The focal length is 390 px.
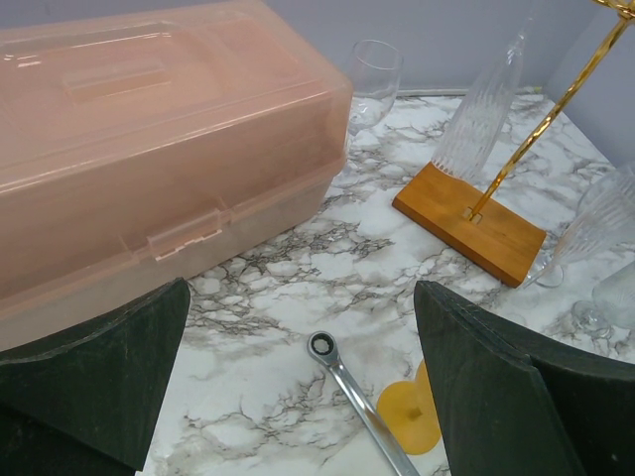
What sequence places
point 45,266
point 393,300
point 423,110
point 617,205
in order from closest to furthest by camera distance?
point 45,266
point 617,205
point 393,300
point 423,110

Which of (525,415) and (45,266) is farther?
(45,266)

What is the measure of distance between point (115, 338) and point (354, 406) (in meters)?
0.36

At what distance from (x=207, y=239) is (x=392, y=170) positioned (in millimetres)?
367

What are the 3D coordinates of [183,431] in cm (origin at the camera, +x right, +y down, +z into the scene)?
(-13.2, 18.2, 37.0)

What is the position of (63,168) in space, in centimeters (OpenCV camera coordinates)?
(-17.6, -5.1, 26.5)

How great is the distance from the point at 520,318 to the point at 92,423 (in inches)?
21.43

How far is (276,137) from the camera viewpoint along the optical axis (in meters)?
0.36

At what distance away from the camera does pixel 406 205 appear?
0.57m

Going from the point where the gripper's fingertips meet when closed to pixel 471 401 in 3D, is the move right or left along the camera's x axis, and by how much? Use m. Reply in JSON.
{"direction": "right", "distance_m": 0.044}

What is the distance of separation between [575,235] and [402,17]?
1.523 ft

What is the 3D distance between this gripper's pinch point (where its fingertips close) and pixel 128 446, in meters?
0.07

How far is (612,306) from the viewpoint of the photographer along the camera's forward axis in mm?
483

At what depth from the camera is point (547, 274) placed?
57.6cm

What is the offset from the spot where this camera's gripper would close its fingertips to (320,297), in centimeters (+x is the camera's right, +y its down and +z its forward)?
(0.7, 4.9, 33.2)

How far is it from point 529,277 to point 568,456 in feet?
1.86

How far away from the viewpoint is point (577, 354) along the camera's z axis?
0.08 m

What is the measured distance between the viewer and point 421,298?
0.14 metres

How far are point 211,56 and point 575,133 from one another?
795 mm

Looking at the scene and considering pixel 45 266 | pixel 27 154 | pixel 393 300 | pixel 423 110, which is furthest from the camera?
pixel 423 110

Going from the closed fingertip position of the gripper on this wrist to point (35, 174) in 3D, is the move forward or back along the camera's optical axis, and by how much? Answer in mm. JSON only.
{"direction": "forward", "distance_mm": 108}

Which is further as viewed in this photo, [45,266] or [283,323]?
[283,323]

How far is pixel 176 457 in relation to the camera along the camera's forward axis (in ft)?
1.17

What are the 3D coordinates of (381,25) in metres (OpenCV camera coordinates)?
(0.105, -0.372, 0.660)

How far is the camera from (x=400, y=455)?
15.34 inches

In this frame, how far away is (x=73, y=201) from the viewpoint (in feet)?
0.91

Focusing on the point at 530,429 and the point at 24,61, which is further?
the point at 24,61
